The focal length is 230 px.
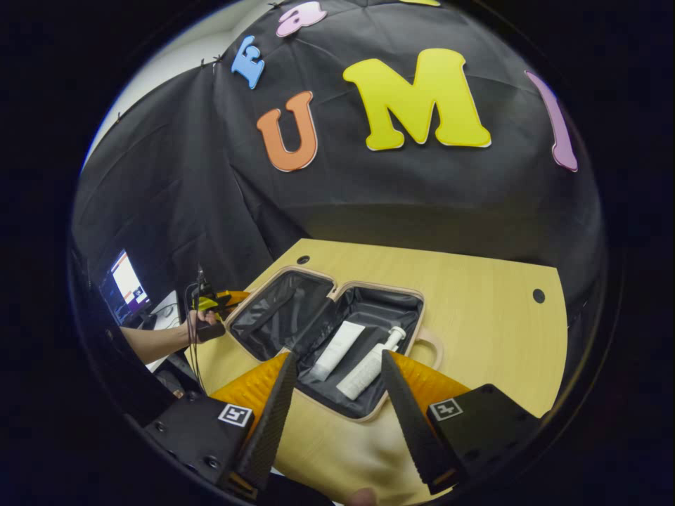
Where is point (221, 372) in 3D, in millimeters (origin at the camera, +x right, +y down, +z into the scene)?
(-296, 336, 454)

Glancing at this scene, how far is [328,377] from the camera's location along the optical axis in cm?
40.6

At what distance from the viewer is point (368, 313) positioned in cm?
53.2

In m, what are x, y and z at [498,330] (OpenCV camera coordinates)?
(0.363, 0.185, 0.398)

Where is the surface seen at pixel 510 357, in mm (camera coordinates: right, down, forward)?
(362, 231, 329)

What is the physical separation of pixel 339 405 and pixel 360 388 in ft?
0.19

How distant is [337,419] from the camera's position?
0.32 meters

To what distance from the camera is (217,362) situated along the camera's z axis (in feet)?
1.60

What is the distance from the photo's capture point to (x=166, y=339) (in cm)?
35.7

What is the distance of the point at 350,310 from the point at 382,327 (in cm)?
9.9

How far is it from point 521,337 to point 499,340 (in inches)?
2.33

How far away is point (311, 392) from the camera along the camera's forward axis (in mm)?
371

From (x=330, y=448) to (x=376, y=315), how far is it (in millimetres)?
357

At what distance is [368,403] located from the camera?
0.33 meters

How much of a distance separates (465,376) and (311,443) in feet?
1.09

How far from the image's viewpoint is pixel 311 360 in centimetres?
45.4

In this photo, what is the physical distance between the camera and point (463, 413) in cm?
5.6

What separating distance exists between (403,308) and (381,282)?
0.15m
